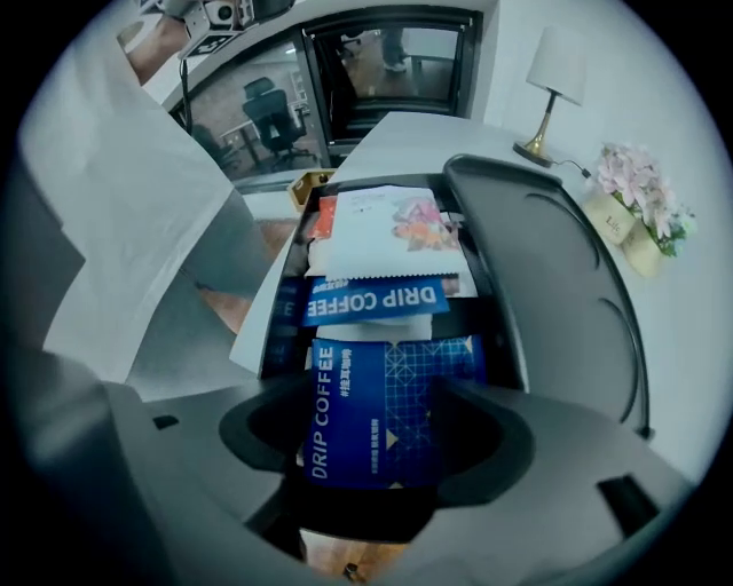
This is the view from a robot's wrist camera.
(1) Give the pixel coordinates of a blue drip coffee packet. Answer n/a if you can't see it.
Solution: (x=369, y=385)
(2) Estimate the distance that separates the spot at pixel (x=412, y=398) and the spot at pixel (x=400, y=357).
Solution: 1.0 in
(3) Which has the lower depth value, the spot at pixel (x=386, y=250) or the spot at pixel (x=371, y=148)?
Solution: The spot at pixel (x=386, y=250)
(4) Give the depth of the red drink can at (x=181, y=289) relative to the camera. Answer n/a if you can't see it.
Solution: n/a
